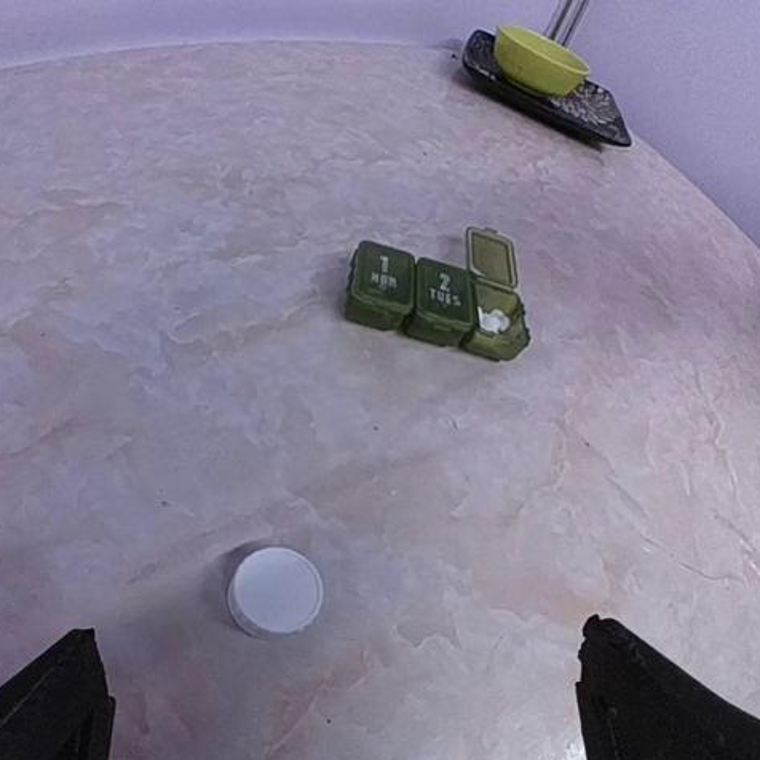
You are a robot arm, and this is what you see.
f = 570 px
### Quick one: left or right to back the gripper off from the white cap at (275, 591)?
Right

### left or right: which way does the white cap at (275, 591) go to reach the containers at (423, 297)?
Right

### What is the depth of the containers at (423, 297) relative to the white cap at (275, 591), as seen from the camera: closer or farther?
Farther

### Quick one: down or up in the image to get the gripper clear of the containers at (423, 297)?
Down

